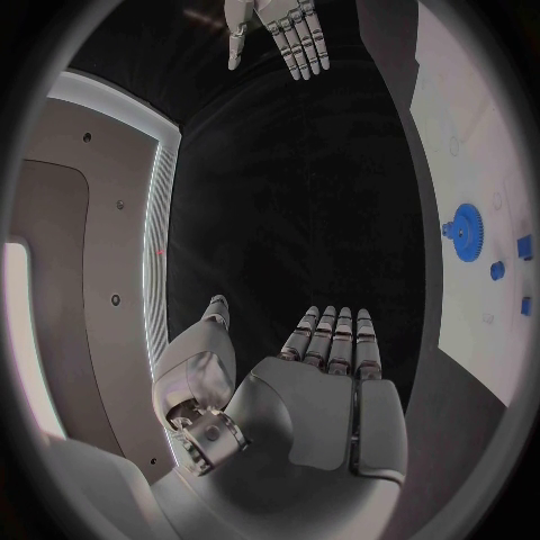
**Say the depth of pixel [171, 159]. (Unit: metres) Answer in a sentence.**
Measured from the camera, pixel [171, 159] is 1.200 m away.

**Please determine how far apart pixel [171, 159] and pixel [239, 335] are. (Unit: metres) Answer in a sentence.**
Between pixel [171, 159] and pixel [239, 335], the distance is 1.518 m.

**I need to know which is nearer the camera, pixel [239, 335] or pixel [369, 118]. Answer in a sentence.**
In this photo, of pixel [239, 335] and pixel [369, 118], the one closer to the camera is pixel [369, 118].

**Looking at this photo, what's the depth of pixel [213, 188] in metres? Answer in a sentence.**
Along the camera's viewing axis, pixel [213, 188] is 0.924 m out.

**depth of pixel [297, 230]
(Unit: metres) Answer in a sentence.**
The distance from the camera to pixel [297, 230] is 0.657 m.

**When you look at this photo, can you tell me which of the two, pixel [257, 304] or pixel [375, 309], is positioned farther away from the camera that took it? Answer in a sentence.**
As for pixel [257, 304] and pixel [375, 309], the farther away is pixel [257, 304].

